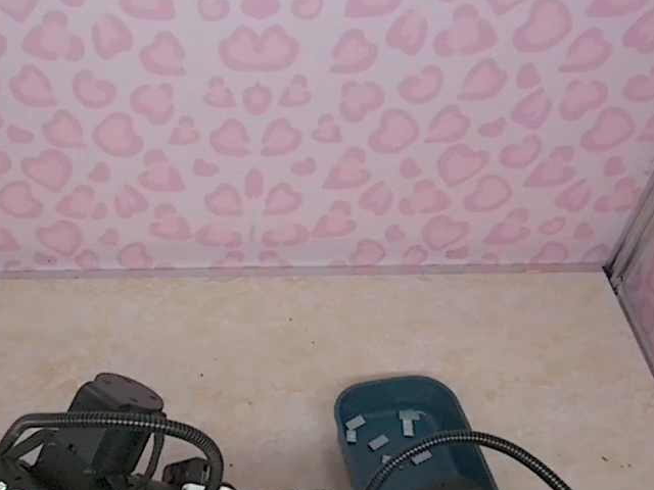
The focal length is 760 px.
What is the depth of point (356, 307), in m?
1.189
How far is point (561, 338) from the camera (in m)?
1.143
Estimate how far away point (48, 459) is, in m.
0.564
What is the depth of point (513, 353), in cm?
113.2
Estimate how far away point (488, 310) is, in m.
1.188
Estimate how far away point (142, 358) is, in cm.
112.7
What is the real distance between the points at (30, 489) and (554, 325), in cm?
92.9
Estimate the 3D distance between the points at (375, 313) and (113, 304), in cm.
40.8
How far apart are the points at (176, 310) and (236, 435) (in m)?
0.248
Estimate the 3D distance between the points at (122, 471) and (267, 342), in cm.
59.8
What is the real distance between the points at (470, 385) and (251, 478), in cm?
35.3
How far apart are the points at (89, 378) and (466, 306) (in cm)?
59.4
